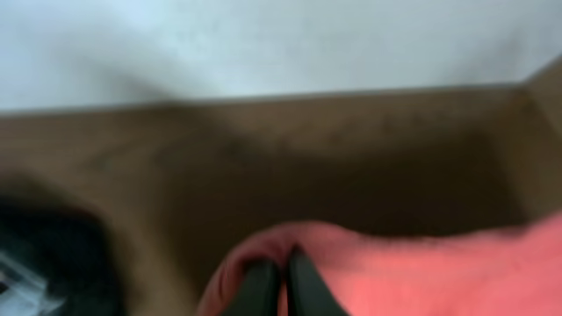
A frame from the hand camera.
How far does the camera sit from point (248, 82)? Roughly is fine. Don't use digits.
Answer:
forty-nine centimetres
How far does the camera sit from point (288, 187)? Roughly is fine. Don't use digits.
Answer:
forty-seven centimetres
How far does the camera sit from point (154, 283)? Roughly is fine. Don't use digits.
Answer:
thirty-six centimetres
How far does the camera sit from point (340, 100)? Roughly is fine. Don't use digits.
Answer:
sixty centimetres
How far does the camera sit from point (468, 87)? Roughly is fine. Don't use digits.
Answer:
seventy-five centimetres
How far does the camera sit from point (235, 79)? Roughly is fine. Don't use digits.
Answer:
forty-eight centimetres
